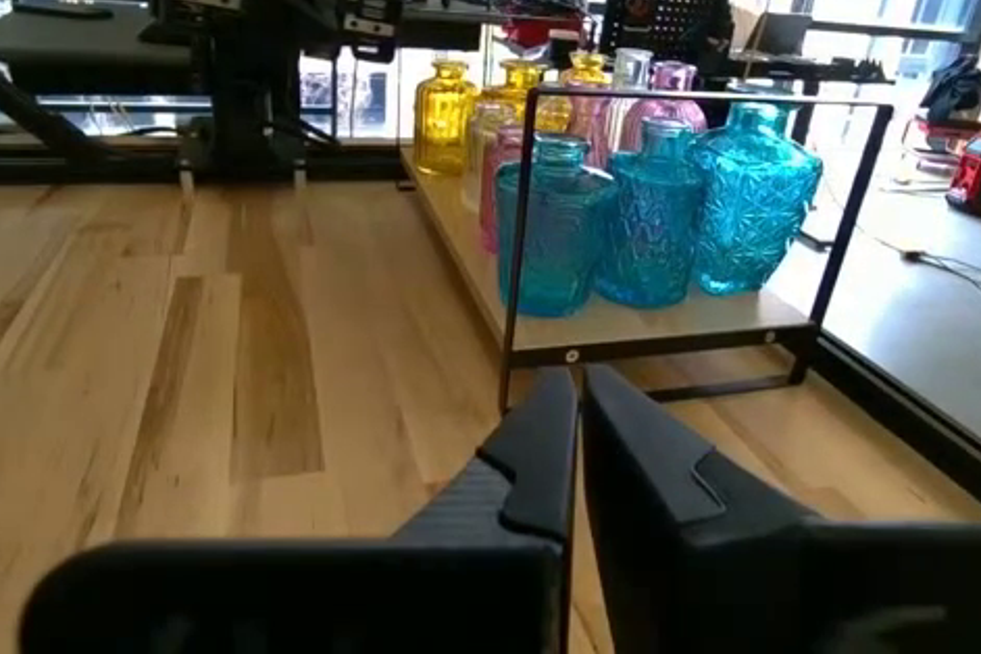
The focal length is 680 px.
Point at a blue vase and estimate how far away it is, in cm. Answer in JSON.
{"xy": [646, 269], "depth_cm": 40.8}
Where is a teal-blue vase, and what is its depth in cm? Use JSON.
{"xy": [761, 173], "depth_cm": 39.6}
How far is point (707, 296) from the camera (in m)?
0.441
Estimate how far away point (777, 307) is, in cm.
43.5
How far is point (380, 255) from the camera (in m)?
0.564
